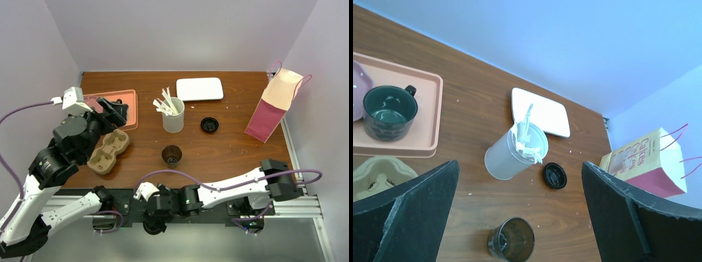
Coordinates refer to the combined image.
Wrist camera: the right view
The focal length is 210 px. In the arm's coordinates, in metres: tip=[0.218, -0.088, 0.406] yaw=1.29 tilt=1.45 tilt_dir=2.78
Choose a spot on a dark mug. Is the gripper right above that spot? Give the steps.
Dark mug: at (388, 112)
Spot straight below the gripper: (417, 235)
Gap right in the image ≈ -0.127 m
Gap up in the image ≈ 0.226 m
Image right, in the arm's axes = (cos(yaw), sin(yaw)) = (cos(1.29), sin(1.29)) = (0.277, 0.961)
Image up, in the arm's axes = (-sin(yaw), cos(yaw)) = (-0.961, 0.277)
Move = gap right × image right + gap up × image up = -0.127 × (0.277, 0.961) + 0.226 × (-0.961, 0.277) = (-0.252, -0.059) m
Goal = tip + move = (0.218, -0.088) + (-0.252, -0.059) = (-0.034, -0.147) m
Distance to move = √((-0.252)² + (-0.059)²) = 0.259 m
Lined up (within 0.02 m)? 0.259 ≥ 0.02, so no
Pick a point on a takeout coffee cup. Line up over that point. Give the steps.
Takeout coffee cup: at (512, 240)
Spot straight below the gripper: (417, 235)
Gap right in the image ≈ 0.206 m
Gap up in the image ≈ 0.003 m
Image right, in the arm's axes = (cos(yaw), sin(yaw)) = (cos(1.29), sin(1.29)) = (0.277, 0.961)
Image up, in the arm's axes = (-sin(yaw), cos(yaw)) = (-0.961, 0.277)
Move = gap right × image right + gap up × image up = 0.206 × (0.277, 0.961) + 0.003 × (-0.961, 0.277) = (0.054, 0.199) m
Goal = tip + move = (0.218, -0.088) + (0.054, 0.199) = (0.272, 0.111) m
Distance to move = √(0.054² + 0.199²) = 0.206 m
Lined up to begin with (within 0.02 m)? 0.206 ≥ 0.02, so no
